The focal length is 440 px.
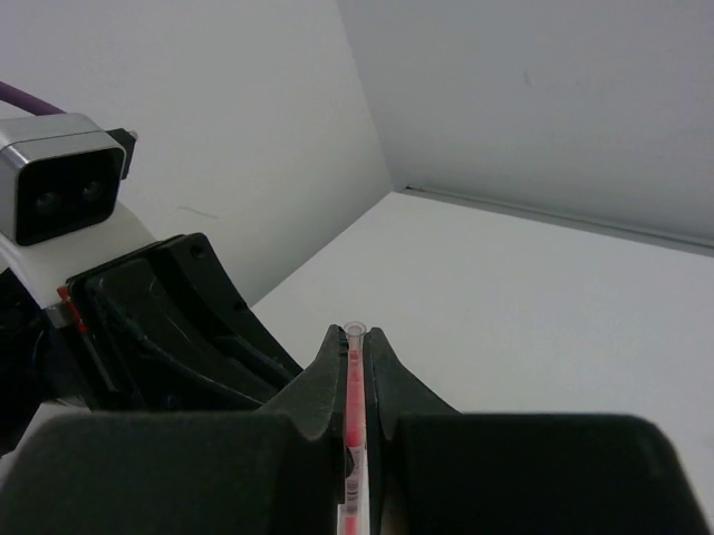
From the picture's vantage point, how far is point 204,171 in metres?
0.761

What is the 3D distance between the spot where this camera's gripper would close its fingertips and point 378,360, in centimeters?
3.9

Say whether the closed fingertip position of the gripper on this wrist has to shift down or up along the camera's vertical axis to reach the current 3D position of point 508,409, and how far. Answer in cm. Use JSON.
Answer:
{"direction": "down", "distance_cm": 13.0}

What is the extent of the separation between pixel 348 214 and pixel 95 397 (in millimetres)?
858

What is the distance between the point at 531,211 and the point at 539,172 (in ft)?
0.231

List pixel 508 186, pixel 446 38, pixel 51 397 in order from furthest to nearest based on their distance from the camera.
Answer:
pixel 508 186
pixel 446 38
pixel 51 397

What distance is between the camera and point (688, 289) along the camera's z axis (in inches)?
20.66

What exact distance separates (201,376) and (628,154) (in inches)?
26.38

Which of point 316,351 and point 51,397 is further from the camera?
point 316,351

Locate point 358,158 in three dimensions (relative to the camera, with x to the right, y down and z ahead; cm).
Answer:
(-0.9, -25.0, 98.5)

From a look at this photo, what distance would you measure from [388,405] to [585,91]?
2.232ft

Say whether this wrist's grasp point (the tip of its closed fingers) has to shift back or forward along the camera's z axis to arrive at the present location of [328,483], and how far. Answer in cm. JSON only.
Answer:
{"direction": "back", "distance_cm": 9.7}

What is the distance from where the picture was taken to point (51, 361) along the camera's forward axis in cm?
21.3

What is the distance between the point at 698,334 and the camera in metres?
0.477

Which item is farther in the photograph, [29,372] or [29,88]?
[29,88]

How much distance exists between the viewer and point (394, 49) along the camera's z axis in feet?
2.681

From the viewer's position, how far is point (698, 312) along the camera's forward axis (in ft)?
1.631

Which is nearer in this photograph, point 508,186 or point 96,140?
point 96,140

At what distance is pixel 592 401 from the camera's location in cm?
45.8

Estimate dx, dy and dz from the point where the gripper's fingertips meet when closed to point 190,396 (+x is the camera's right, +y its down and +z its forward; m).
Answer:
(-0.067, 0.027, 0.025)

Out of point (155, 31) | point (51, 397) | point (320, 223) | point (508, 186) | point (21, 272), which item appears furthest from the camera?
point (320, 223)

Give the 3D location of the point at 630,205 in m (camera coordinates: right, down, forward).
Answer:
(0.410, -0.099, 0.664)

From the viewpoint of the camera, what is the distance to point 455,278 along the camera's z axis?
0.672 m

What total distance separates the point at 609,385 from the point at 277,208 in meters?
0.649

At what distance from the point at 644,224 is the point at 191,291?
701mm

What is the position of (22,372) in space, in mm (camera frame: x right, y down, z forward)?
(-176, 53, 225)

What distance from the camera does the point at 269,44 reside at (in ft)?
2.541
